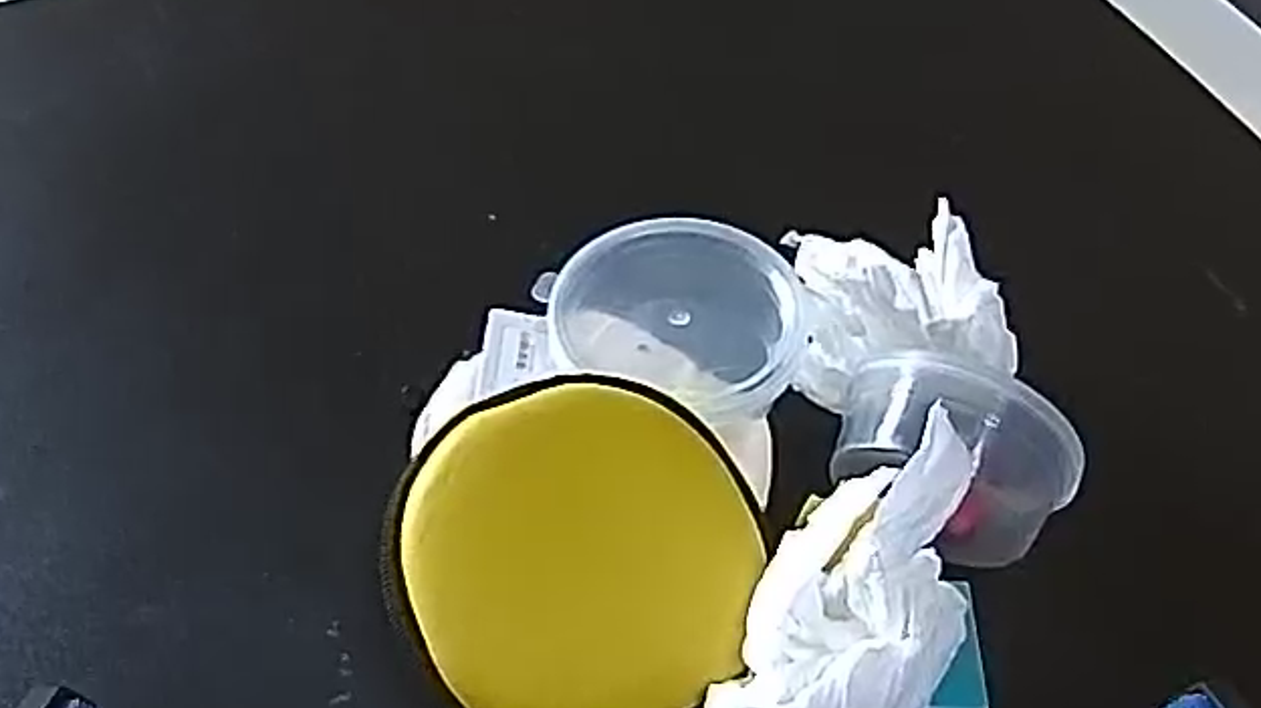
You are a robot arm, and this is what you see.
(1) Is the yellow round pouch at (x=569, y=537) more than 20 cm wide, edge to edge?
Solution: No.
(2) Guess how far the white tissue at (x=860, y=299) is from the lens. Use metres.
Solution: 0.298 m.
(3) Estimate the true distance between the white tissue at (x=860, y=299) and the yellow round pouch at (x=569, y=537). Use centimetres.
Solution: 10.6 cm.
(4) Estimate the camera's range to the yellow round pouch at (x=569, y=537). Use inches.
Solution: 9.1 in.
